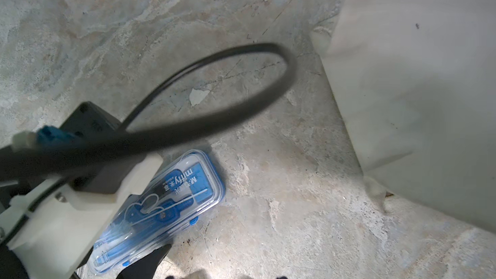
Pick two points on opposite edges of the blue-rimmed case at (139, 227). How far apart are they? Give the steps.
True span ≈ 16.5 cm
Endpoints: (89, 269), (213, 167)
Span in pixels = √((213 − 89)² + (269 − 167)²) = 161 px
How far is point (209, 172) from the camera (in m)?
0.21
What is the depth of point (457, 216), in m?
0.16
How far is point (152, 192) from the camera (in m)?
0.22
